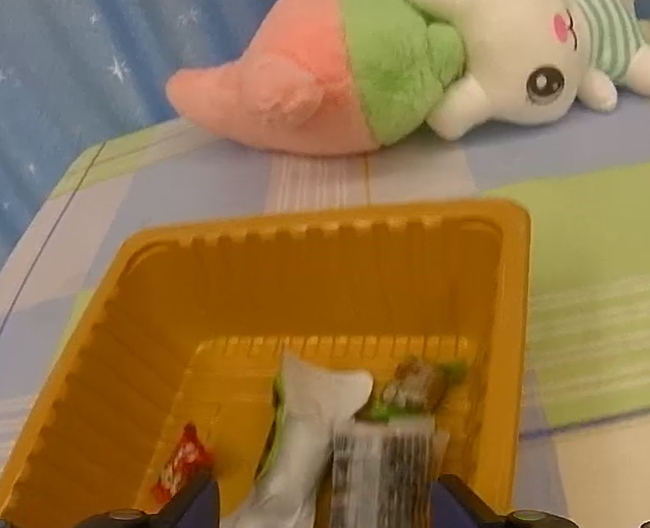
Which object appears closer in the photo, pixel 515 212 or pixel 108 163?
pixel 515 212

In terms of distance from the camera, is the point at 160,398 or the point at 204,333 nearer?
the point at 160,398

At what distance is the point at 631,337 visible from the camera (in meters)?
0.267

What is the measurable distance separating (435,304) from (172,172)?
329 millimetres

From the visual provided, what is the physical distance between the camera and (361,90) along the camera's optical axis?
0.380m

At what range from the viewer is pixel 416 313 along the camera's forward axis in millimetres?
296

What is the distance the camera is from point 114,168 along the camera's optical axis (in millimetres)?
596

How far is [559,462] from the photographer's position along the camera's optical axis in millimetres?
236

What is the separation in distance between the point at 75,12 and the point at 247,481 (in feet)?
1.797

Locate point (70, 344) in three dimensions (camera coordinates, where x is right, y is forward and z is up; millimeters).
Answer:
(-125, 286, -37)

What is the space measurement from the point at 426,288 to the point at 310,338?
7.2 centimetres

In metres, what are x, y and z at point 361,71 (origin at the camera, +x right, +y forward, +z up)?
(0.023, 0.376, 0.121)

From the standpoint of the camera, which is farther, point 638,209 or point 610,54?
point 610,54

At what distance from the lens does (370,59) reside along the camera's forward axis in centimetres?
37.5

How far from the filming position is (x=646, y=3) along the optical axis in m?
0.557

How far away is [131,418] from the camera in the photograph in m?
0.297

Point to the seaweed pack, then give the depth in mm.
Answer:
(385, 504), 222 mm

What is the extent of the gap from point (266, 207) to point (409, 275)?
0.601ft
